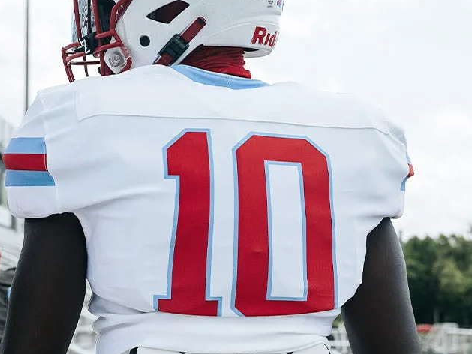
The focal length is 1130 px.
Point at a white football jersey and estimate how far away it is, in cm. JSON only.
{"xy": [209, 205], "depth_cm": 158.8}
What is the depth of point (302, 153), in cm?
163.3
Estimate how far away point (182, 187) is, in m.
1.578
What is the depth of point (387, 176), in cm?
169.5
